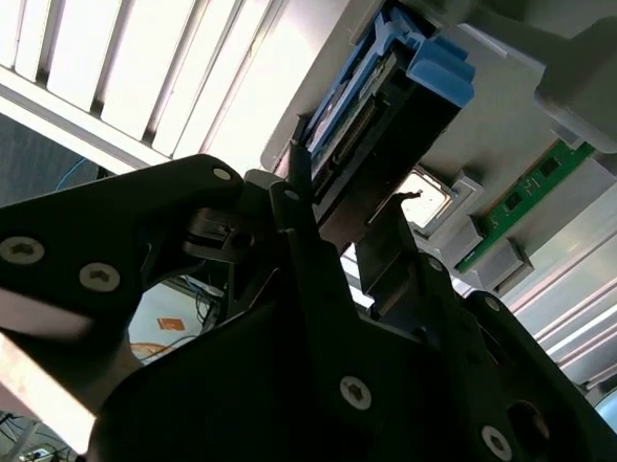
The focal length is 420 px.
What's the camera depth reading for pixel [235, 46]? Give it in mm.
253 mm
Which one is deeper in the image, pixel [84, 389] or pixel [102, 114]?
pixel [102, 114]
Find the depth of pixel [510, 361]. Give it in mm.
103 mm
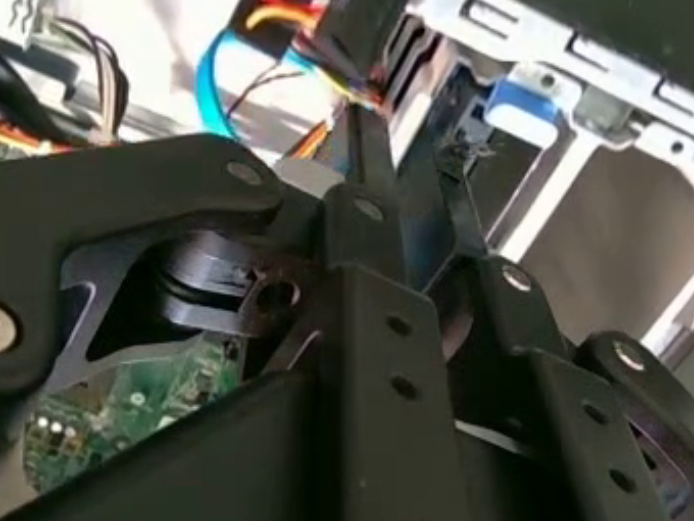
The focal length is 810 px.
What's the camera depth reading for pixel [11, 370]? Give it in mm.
68 mm
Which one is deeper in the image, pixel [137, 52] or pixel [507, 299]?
pixel [137, 52]
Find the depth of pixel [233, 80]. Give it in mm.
348 mm
